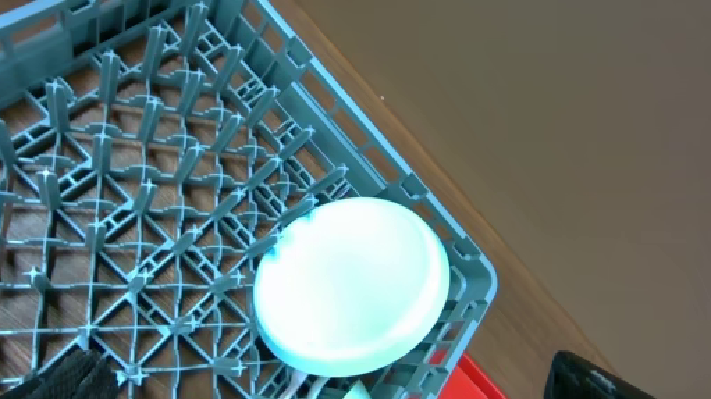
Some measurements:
Give the pixel coordinates of a plate. [351, 287]
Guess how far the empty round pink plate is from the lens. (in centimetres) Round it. not found
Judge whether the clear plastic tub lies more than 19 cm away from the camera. no clear plastic tub in this image
